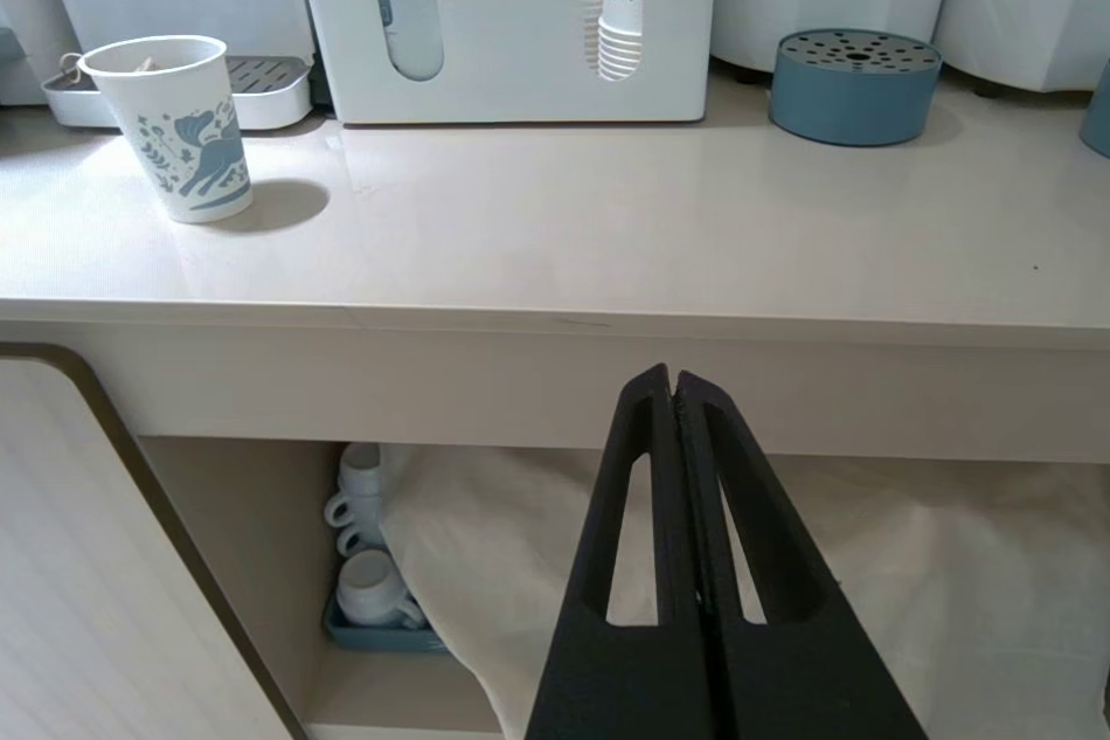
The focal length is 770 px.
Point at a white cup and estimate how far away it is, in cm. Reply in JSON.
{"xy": [375, 601], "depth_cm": 75.4}
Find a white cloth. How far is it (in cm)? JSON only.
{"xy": [966, 545], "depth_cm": 65.9}
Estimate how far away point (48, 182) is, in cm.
50.3
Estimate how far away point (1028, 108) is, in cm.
60.5
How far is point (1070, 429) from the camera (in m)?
0.430
